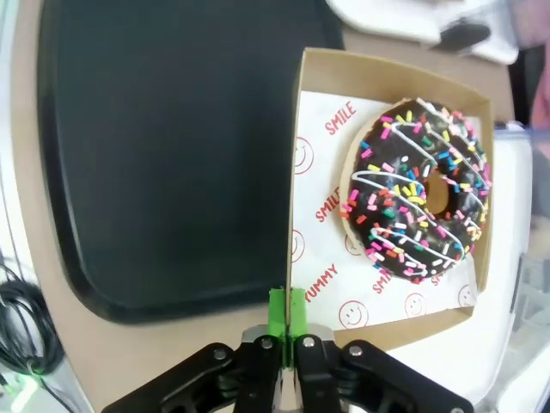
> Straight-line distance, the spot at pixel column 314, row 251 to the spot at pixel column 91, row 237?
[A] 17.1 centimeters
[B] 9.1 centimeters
A
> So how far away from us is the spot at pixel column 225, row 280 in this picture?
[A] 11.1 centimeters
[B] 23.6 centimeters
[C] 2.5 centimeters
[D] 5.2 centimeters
B
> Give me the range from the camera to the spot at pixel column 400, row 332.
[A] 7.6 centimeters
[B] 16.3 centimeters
B
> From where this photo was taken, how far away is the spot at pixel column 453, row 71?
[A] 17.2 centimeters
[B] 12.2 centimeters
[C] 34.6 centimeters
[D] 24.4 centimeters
D
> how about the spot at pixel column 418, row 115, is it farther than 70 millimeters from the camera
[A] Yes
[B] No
A
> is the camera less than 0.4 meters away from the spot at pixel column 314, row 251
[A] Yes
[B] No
A
